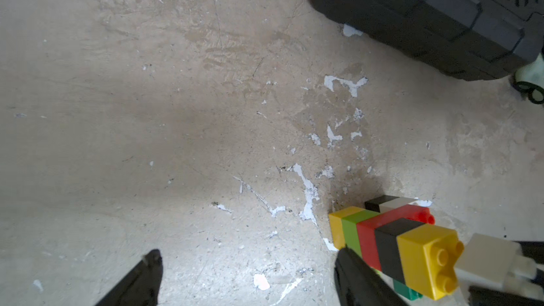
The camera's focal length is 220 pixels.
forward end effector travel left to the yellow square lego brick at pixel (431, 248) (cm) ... 2.9
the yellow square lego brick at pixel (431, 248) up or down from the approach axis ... down
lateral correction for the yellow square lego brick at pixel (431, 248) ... right
